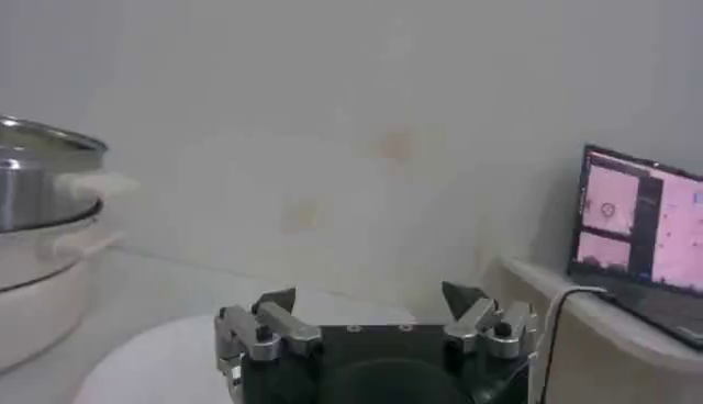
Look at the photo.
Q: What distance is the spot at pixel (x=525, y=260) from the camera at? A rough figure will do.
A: Approx. 729 mm
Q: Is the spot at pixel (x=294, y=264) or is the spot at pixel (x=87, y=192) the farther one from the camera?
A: The spot at pixel (x=294, y=264)
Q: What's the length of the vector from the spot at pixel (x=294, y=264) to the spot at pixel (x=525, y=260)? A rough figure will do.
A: Approx. 467 mm
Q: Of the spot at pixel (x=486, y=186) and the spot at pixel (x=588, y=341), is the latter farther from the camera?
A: No
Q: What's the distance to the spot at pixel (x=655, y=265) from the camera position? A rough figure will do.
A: Approx. 664 mm
